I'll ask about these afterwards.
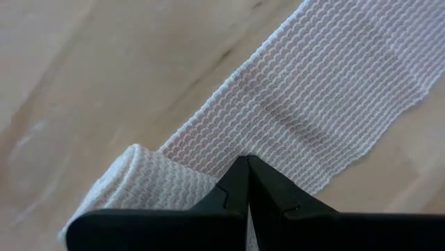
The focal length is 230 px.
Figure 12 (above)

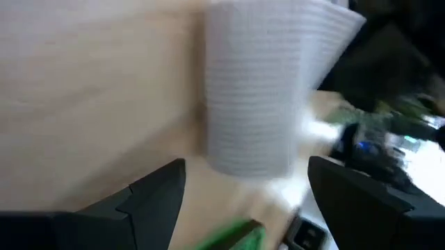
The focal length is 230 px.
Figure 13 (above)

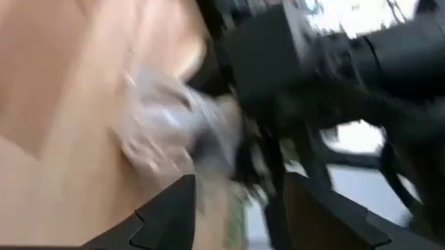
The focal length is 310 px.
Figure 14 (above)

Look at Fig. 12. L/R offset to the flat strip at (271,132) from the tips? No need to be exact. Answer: Right: 9 mm.
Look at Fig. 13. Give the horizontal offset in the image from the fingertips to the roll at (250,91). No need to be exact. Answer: Right: 1 mm.
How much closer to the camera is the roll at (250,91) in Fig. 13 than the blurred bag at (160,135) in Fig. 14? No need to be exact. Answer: 104 mm.
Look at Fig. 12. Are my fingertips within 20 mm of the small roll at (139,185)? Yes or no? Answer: No.
